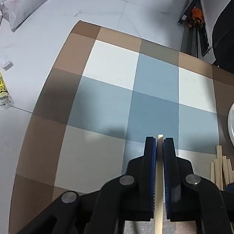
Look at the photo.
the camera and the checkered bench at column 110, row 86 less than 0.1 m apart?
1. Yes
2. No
2
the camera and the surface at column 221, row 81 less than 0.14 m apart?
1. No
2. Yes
1
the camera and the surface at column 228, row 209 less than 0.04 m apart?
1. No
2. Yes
1
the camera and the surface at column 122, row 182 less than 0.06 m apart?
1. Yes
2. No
2
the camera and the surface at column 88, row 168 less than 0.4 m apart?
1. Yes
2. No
1
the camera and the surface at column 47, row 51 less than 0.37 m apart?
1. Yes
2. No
2
